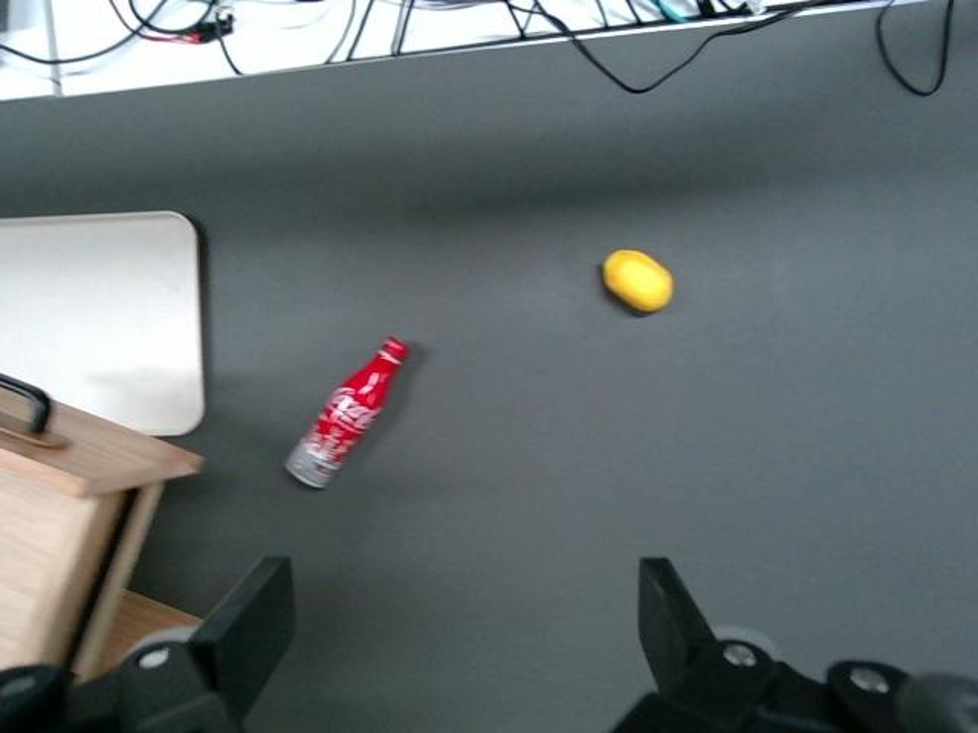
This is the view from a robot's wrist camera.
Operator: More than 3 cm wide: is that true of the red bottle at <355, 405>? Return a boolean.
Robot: True
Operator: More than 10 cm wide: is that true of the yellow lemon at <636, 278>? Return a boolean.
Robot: False
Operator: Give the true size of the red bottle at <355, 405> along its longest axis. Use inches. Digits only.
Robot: 7.6
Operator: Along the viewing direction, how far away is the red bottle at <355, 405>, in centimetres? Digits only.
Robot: 65.0
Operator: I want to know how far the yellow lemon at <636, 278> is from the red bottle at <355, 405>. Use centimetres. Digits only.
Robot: 34.0
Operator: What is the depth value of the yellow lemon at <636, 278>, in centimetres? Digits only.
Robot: 64.8
